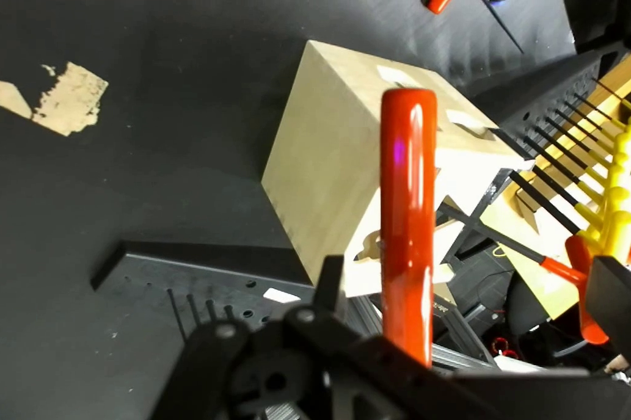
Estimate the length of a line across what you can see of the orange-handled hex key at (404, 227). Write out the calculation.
Actual size ~ 1.9 cm
Endpoints: (380, 227), (433, 227)
Size in pixels = 433 - 380 = 53 px
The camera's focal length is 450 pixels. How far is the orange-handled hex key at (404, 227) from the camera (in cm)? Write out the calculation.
Depth = focal length * actual size / size in pixels = 450 * 1.9 / 53 = 16.1 cm
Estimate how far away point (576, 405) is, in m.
0.087
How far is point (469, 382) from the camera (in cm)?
9.2
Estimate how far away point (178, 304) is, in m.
0.445
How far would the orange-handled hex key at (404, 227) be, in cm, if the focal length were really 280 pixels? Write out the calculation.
Depth = focal length * actual size / size in pixels = 280 * 1.9 / 53 = 10.0 cm
